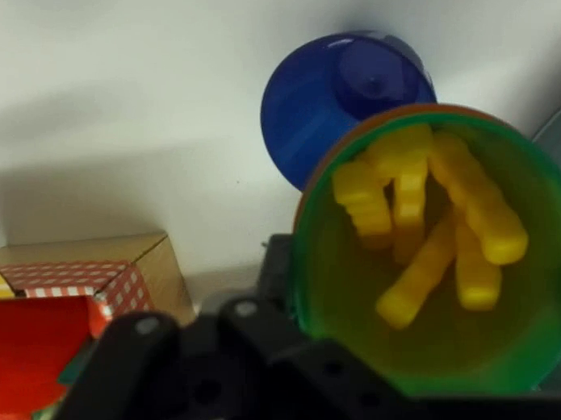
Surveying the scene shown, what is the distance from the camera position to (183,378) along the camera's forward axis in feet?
0.38

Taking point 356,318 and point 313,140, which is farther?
point 313,140

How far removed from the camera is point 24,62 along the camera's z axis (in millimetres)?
386

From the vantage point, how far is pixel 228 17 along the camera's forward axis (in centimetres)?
33.0

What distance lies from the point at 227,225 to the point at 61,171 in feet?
0.41

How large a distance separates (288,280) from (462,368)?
0.06 metres

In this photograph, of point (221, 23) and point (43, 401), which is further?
point (43, 401)

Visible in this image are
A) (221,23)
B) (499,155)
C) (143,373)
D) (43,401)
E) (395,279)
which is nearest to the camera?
(143,373)

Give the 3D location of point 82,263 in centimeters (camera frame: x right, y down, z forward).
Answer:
(-11.9, 3.2, 36.6)

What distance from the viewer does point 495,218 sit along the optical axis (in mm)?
168

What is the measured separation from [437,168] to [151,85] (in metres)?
0.23

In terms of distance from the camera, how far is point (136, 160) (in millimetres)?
396

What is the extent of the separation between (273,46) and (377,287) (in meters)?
0.18

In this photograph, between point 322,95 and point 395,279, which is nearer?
point 395,279

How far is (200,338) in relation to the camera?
119 millimetres

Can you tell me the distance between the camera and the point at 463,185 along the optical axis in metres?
0.18

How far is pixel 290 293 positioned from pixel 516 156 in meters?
0.08

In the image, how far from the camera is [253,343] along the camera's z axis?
0.357 ft

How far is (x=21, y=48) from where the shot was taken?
38.1 cm

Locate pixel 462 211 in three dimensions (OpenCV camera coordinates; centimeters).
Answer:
(5.7, 0.0, 18.2)

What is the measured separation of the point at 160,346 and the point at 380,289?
0.335 ft

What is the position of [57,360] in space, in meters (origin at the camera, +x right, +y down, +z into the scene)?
(-0.130, 0.088, 0.360)

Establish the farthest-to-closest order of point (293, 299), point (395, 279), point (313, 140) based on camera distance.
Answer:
point (313, 140) > point (395, 279) > point (293, 299)
